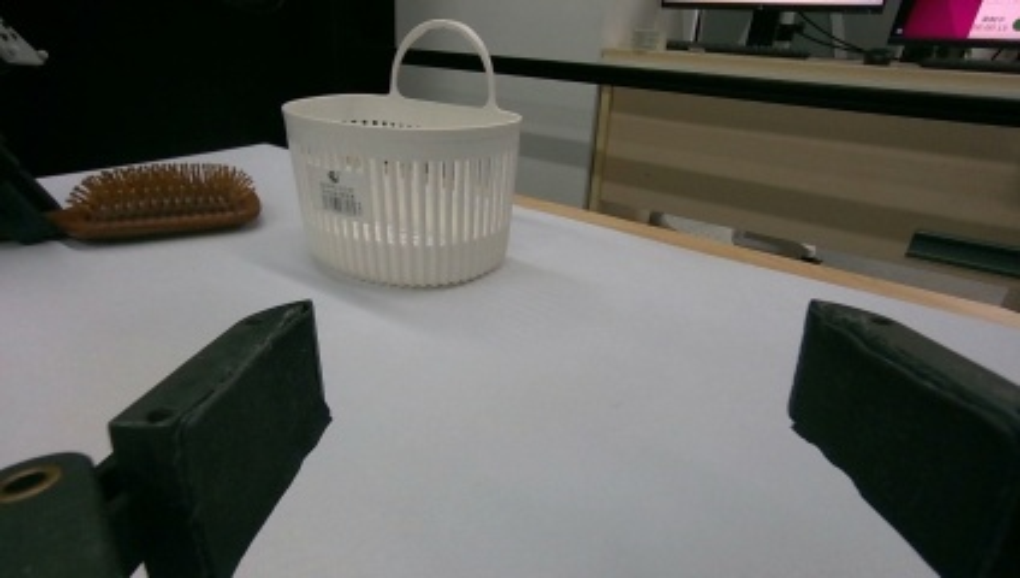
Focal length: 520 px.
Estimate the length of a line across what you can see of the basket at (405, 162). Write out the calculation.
Physical size ≈ 14.1 cm
Opposite edges: (297, 178), (517, 139)
Size in pixels = √((517 − 297)² + (178 − 139)²) = 223 px
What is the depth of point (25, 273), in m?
0.33
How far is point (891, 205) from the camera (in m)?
1.20
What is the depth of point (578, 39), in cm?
140.9
